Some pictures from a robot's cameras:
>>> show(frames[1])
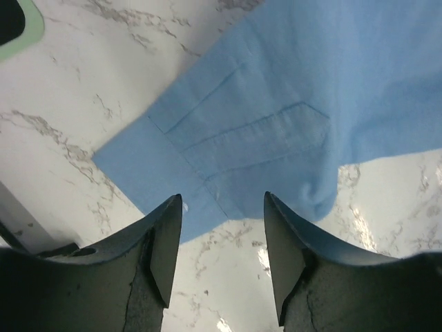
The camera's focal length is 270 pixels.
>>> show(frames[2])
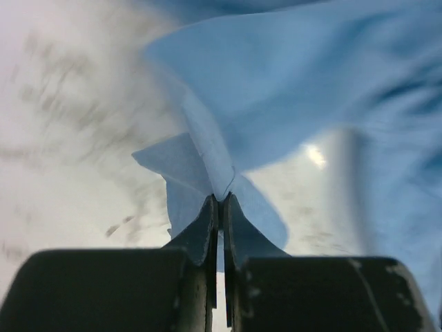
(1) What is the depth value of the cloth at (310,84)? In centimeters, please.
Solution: about 26.1 cm
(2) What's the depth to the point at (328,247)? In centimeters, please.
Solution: about 31.9 cm
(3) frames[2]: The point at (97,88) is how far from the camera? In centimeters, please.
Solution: about 24.2 cm
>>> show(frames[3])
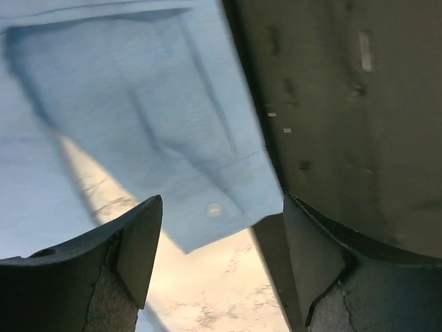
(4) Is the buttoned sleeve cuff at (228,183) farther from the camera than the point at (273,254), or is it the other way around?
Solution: the point at (273,254)
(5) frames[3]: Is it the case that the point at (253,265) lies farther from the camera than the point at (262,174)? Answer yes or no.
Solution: yes
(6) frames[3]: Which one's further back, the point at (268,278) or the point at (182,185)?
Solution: the point at (268,278)
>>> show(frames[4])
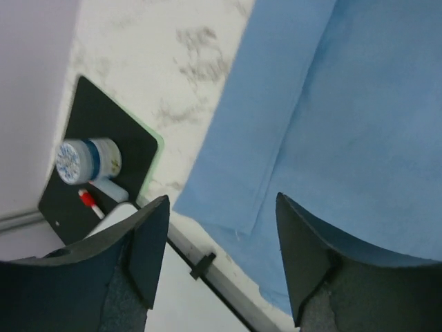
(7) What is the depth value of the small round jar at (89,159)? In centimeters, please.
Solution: about 38.4 cm
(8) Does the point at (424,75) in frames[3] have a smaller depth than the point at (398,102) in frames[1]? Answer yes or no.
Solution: yes
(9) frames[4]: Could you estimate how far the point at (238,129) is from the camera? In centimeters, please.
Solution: about 31.7 cm
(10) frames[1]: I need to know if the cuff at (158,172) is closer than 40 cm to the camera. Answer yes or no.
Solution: yes
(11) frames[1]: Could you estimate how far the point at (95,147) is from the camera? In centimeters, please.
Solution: about 20.4 cm
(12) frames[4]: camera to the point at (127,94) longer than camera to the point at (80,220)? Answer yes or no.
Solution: no
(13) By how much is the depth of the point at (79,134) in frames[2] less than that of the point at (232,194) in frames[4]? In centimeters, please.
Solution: 8.1 cm
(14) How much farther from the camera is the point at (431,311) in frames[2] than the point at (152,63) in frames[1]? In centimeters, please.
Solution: 17.4 cm
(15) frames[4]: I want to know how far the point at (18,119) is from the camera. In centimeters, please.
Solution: about 46.4 cm
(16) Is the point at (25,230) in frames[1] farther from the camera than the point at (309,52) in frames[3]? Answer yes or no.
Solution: yes
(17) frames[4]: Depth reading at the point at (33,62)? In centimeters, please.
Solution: about 43.4 cm
